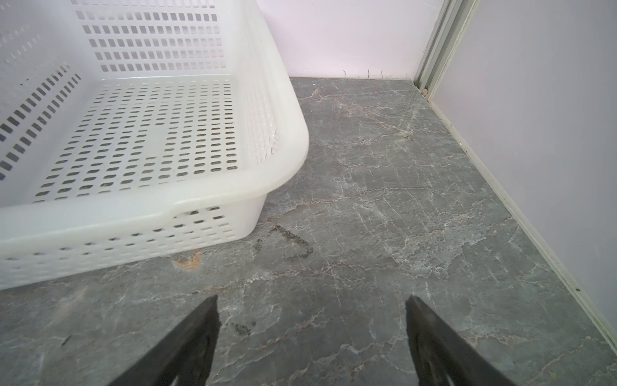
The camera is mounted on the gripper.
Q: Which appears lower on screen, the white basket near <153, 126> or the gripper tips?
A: The gripper tips.
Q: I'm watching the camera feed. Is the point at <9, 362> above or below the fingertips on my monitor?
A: Below.
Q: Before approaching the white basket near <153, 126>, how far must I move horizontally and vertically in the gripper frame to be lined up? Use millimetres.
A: Left by 186 mm; up by 31 mm.
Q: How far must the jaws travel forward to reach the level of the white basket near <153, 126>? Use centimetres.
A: Approx. 19.9 cm.
